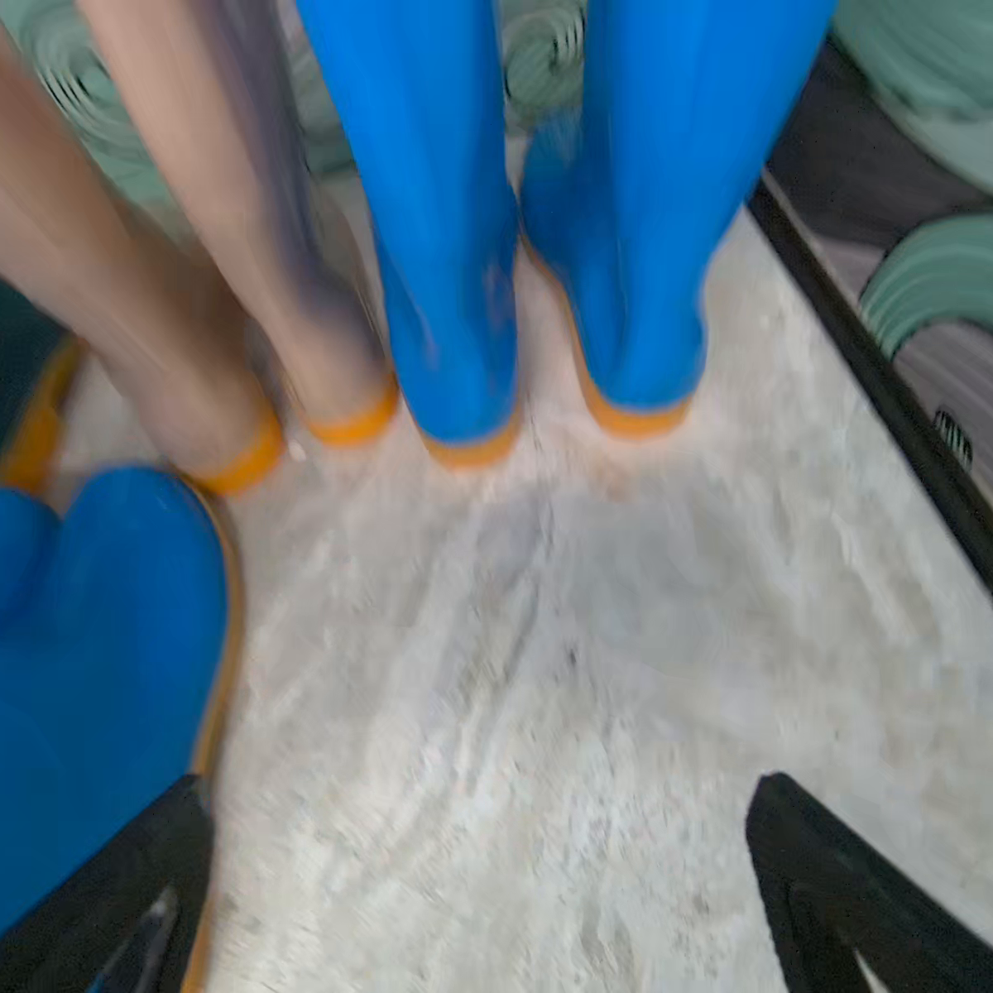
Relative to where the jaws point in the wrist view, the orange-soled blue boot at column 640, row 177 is 0.09 m up.
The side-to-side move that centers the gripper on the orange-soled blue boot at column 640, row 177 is 0.06 m right.
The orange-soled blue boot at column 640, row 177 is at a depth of 0.19 m.
